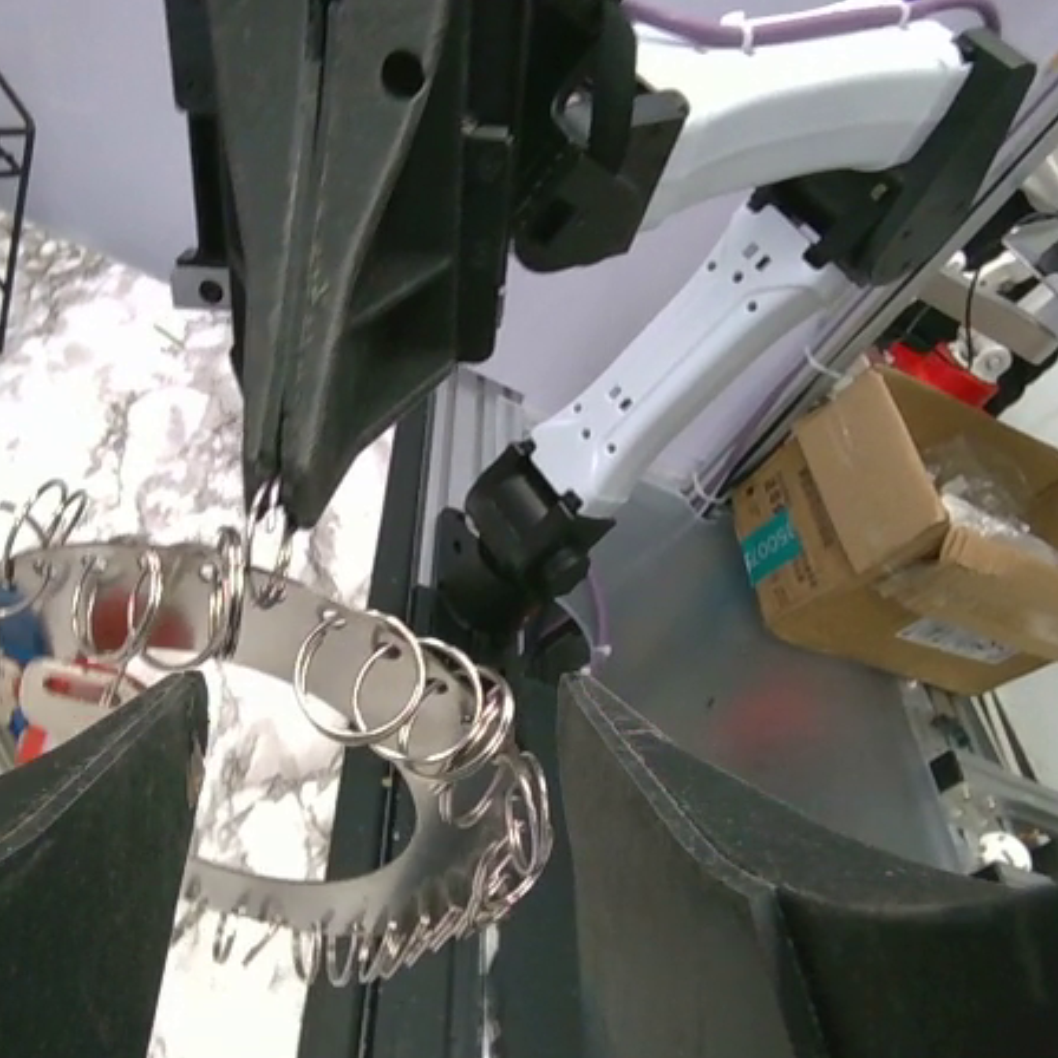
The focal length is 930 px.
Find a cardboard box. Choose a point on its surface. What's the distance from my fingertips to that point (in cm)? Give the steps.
Where the fingertips would meet: pixel (377, 692), depth ≈ 14.9 cm
Cardboard box: pixel (865, 570), depth ≈ 75.2 cm
Forward = object depth - fingertip depth = 75.2 - 14.9 = 60.3 cm
Right of the fingertips ≈ 37.2 cm
Down from the fingertips ≈ -2.3 cm
Straight-line distance = √(forward² + right² + down²) = √(60.3² + 37.2² + (-2.3)²) = 70.9 cm
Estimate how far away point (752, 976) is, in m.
0.062
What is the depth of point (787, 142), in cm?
37.3
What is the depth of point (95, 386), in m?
0.674
